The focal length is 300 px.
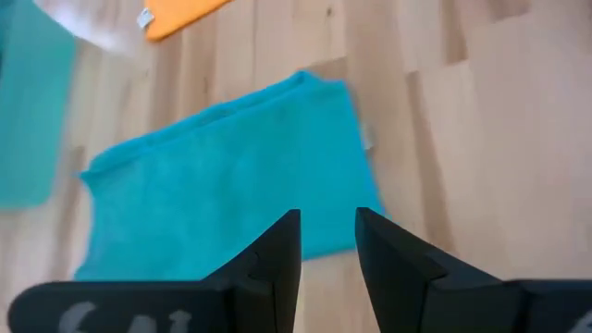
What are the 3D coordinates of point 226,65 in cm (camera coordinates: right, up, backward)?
(-7.2, 10.4, -29.8)

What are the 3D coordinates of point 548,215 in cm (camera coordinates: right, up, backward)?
(15.7, -2.9, -18.6)

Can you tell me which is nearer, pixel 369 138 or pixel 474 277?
pixel 474 277

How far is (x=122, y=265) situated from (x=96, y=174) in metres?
0.107

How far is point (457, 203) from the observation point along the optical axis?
0.669 feet

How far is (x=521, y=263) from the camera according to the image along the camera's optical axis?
0.606 feet

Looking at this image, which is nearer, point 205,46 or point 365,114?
point 365,114

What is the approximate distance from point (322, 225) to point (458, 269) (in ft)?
0.546

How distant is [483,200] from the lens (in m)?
0.199

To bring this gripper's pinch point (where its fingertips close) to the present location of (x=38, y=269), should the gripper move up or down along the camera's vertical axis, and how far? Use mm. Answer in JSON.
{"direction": "down", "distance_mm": 87}

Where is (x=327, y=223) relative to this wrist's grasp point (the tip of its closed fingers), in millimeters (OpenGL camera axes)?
(12, -21, -115)

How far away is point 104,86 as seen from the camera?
0.351 m

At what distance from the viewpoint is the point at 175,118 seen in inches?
11.93

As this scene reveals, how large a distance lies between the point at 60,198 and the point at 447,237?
38.7cm

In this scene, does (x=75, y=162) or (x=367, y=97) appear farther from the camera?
(x=75, y=162)

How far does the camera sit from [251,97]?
0.900 ft

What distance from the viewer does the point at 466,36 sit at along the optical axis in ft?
0.753

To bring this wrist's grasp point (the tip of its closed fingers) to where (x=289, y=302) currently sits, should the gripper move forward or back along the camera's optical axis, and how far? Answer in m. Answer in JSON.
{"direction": "back", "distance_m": 0.035}

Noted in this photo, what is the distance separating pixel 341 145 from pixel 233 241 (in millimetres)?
118

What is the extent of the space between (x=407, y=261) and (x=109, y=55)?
0.421 m

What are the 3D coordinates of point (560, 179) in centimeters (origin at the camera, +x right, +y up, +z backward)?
(16.7, -0.6, -18.9)

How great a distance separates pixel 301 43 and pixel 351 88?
0.229 feet

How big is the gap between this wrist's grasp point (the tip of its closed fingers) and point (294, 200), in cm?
12.9

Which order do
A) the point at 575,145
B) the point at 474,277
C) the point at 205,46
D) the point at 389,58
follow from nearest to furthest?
the point at 474,277 → the point at 575,145 → the point at 389,58 → the point at 205,46

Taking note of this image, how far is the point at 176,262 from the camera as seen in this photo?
260mm

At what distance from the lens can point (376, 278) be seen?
0.274ft

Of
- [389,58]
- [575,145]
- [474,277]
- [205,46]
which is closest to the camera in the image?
[474,277]
